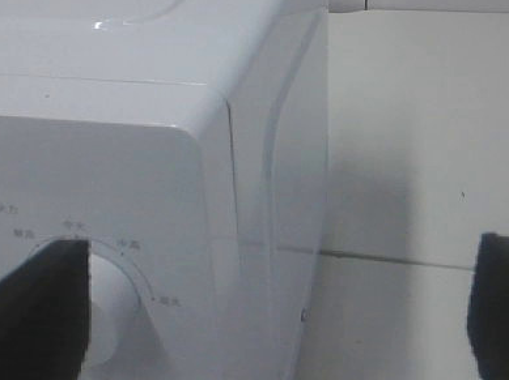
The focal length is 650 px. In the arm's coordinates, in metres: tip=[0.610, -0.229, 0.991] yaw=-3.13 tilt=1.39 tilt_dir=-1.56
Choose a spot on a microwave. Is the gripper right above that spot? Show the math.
Microwave: pixel (106, 86)
Going straight down, the gripper lands: below the picture
Gap right in the picture ≈ -0.058 m
Gap up in the picture ≈ 0.111 m
Picture right, in the arm's axes = (cos(yaw), sin(yaw)) = (cos(-3.13), sin(-3.13)) = (-1.000, -0.012)
Picture up, in the arm's axes = (-sin(yaw), cos(yaw)) = (0.012, -1.000)
Move = gap right * picture right + gap up * picture up = -0.058 * (-1.000, -0.012) + 0.111 * (0.012, -1.000) = (0.059, -0.110) m
New position = tip + move = (0.610, -0.229) + (0.059, -0.110) = (0.669, -0.339) m
Distance to move = sqrt(0.059^2 + (-0.110)^2) = 0.125 m
Lined up (within 0.02 m)? 0.125 >= 0.02, so no
